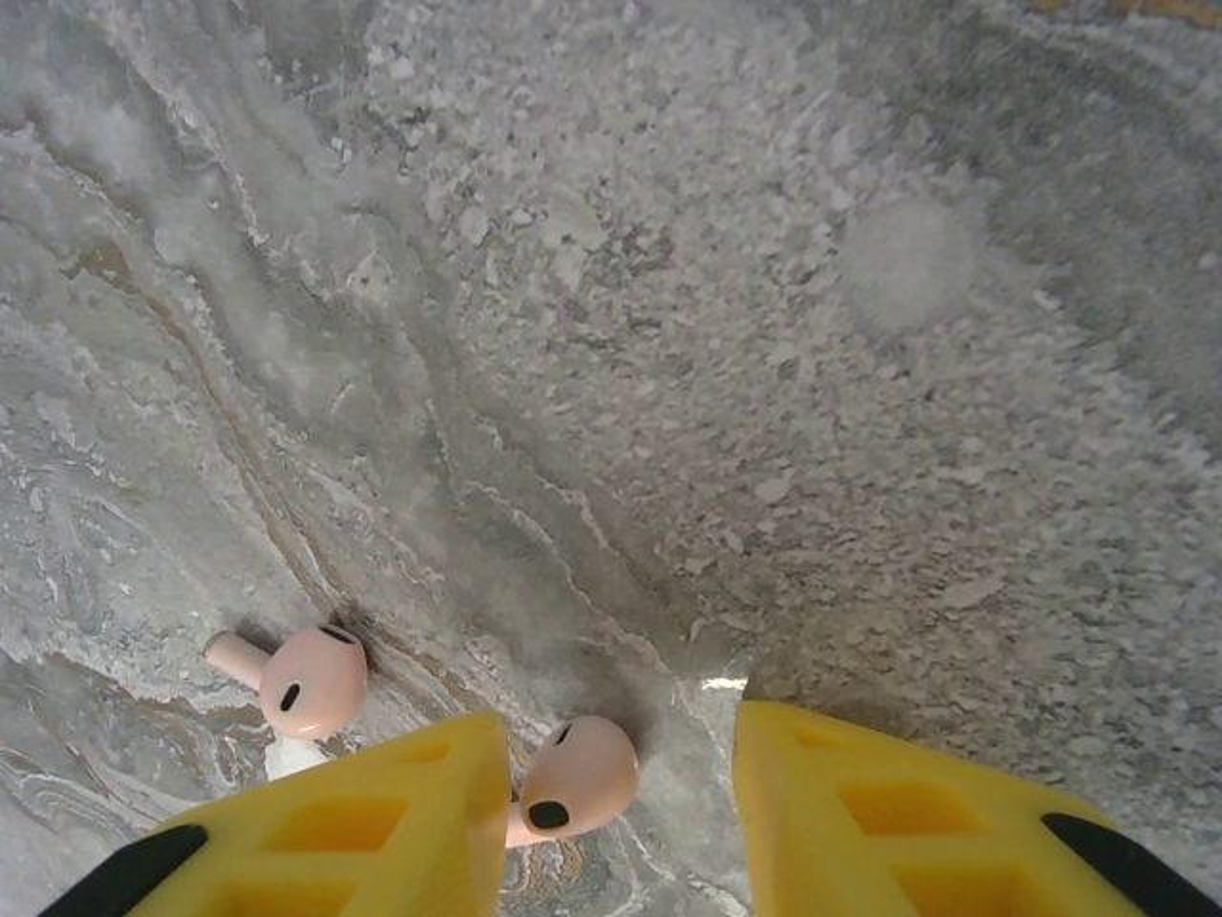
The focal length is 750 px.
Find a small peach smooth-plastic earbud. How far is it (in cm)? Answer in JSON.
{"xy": [312, 682], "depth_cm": 10.9}
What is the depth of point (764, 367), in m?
0.079
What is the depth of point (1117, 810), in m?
0.079
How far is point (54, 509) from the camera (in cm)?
13.7
